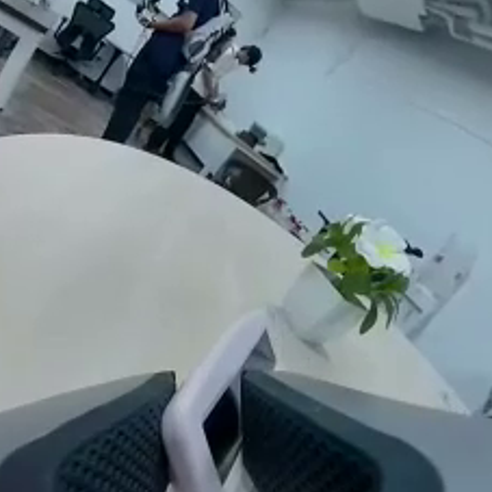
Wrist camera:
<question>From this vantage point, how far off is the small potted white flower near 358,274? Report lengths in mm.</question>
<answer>approximately 305 mm</answer>
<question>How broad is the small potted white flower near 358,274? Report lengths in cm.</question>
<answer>approximately 10.3 cm</answer>
